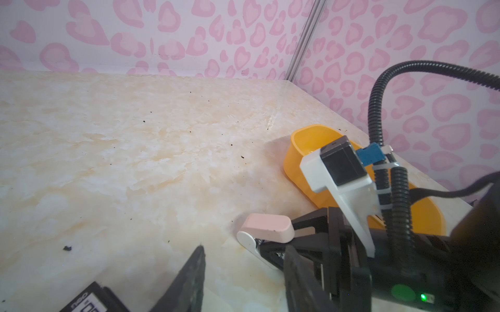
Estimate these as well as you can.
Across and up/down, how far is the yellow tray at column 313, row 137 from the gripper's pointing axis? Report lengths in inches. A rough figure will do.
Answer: 6 in right, 2 in down.
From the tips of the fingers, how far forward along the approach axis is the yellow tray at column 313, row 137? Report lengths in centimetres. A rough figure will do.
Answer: 29 cm.
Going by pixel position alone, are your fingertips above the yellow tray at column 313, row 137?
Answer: No.
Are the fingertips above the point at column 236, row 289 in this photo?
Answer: Yes.
